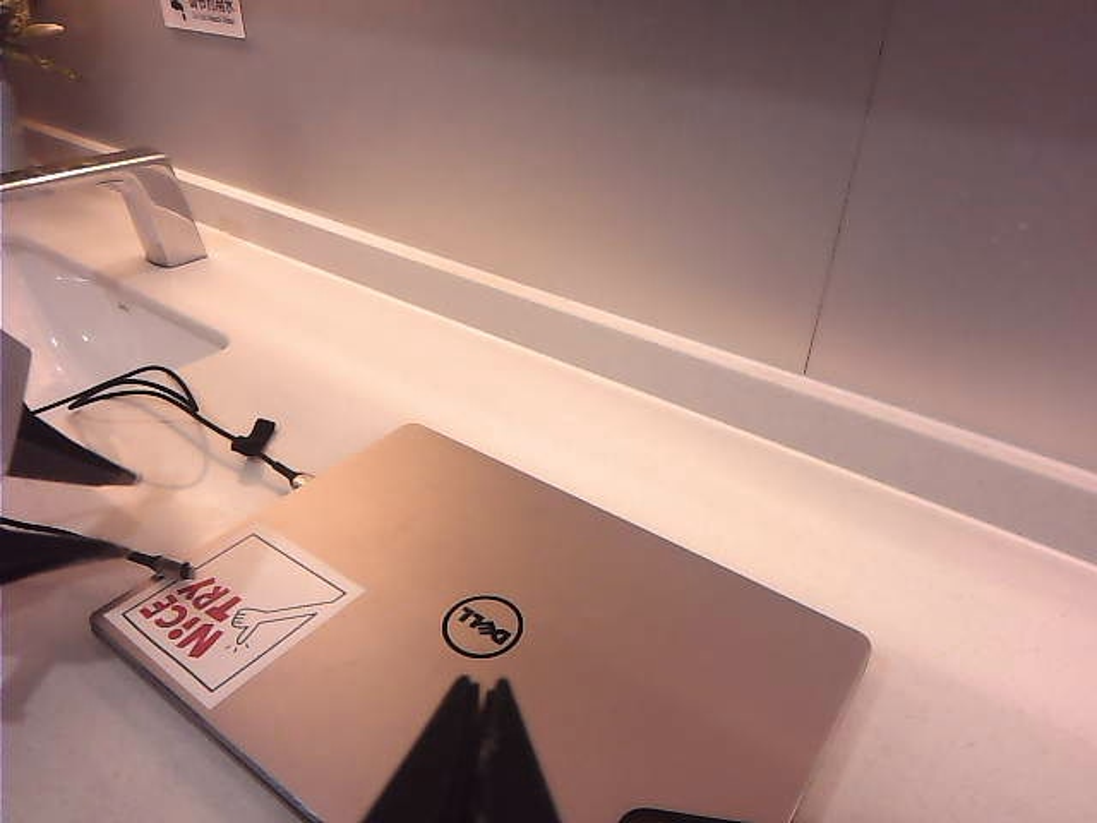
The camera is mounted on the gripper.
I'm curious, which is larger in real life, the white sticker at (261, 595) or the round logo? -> The white sticker
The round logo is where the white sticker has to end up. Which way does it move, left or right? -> Right
